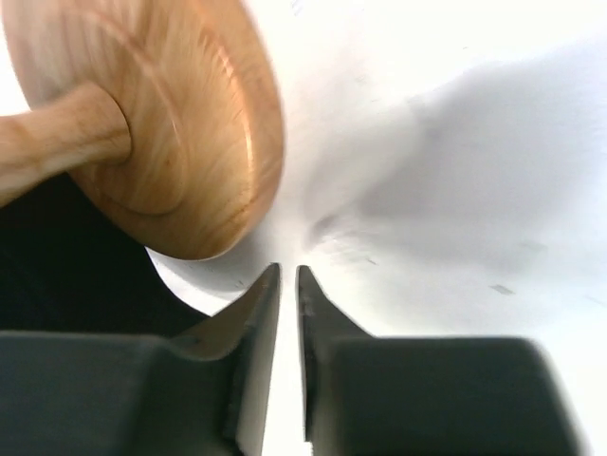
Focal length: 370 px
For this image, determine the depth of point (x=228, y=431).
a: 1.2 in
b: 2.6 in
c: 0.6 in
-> b: 2.6 in
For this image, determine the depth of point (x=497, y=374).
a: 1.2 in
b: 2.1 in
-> a: 1.2 in
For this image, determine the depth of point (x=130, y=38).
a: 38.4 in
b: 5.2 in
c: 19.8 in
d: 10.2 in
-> b: 5.2 in
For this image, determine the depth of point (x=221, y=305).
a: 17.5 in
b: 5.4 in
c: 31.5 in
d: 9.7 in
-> d: 9.7 in
